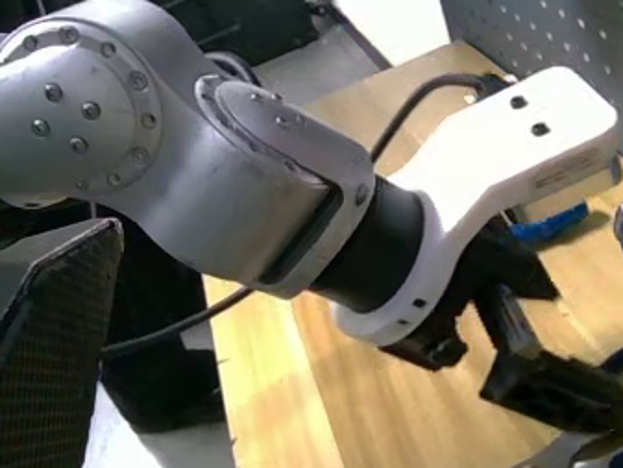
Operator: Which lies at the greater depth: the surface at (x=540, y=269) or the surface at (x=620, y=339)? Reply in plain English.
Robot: Farther: the surface at (x=620, y=339)
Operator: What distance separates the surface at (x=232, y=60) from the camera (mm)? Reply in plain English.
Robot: 262 mm, roughly.
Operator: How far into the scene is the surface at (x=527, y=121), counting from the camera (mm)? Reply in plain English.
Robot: 244 mm from the camera.
